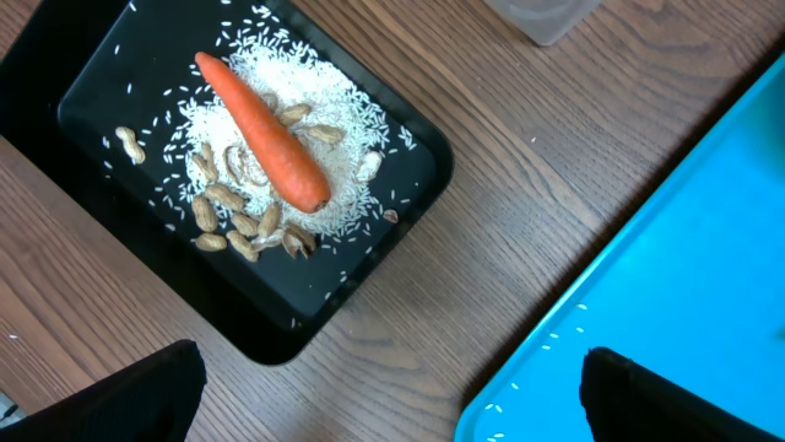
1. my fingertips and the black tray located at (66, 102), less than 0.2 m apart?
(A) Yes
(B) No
(B)
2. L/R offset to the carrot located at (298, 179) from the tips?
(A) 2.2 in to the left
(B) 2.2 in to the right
(A)
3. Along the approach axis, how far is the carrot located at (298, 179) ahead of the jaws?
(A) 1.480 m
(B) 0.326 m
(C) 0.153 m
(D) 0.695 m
(C)
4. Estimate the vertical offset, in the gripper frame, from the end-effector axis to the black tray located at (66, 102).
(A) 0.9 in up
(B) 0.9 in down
(A)
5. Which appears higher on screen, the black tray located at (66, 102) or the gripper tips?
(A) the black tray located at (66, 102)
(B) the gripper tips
(A)
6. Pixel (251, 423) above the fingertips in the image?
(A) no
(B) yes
(A)
